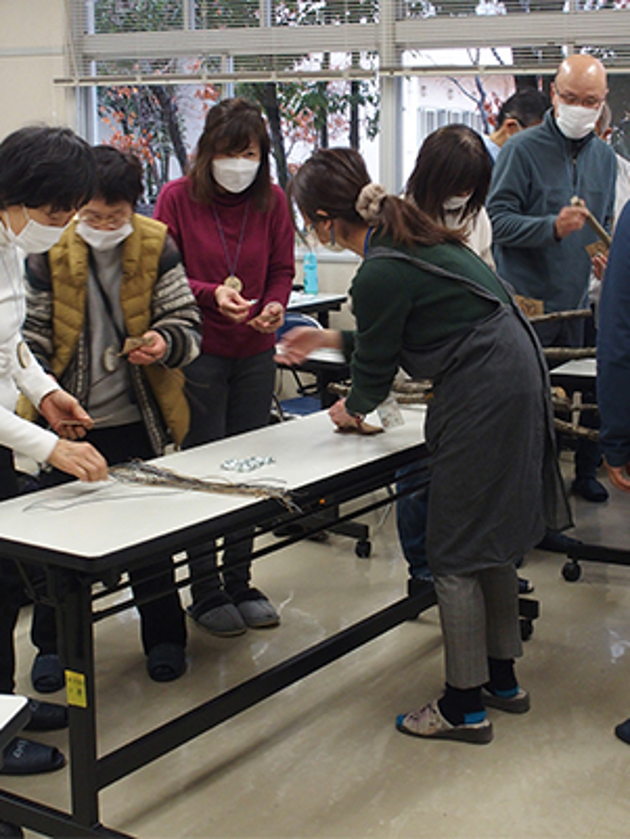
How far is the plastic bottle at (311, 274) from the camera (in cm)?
618.0
